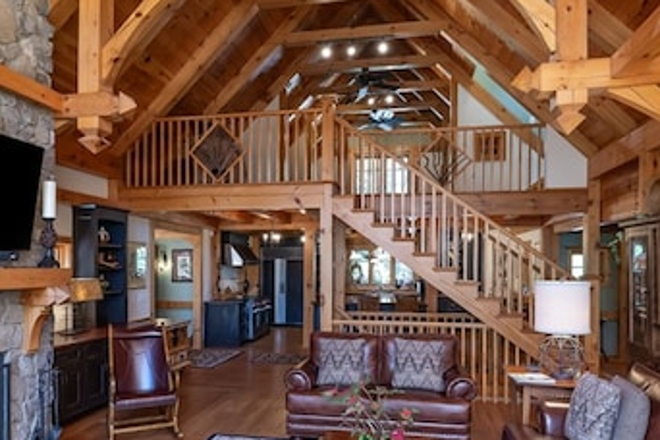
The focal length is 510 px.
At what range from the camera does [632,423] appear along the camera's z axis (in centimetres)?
282

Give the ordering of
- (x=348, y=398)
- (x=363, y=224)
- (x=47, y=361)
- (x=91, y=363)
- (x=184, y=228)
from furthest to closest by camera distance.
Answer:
(x=184, y=228) → (x=363, y=224) → (x=91, y=363) → (x=47, y=361) → (x=348, y=398)

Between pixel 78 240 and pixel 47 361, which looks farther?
pixel 78 240

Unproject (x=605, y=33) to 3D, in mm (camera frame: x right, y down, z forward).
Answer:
(2466, -1658, 4874)

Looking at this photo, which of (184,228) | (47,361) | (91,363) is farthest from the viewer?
(184,228)

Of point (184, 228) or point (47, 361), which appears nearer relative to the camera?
point (47, 361)

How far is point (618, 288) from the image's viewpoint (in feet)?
21.5

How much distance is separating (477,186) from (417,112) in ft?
16.0

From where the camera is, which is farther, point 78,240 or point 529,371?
point 78,240

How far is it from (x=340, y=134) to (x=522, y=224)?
17.8 ft

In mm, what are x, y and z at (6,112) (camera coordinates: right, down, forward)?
(-2257, -733, 3503)

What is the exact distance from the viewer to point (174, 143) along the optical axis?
7154mm

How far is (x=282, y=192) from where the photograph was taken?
6.66 meters

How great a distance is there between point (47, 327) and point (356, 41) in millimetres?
6853

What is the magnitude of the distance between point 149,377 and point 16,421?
1.13 meters

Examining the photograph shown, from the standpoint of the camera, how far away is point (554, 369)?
4.21 m

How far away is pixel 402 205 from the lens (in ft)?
21.7

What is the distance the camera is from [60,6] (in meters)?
4.24

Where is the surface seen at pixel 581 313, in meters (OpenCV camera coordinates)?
(1.80, 0.69, 3.73)

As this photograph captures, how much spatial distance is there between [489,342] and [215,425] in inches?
139

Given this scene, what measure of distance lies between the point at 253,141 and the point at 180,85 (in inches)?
63.3

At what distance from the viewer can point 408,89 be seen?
10.8m

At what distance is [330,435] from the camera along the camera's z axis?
3216 millimetres
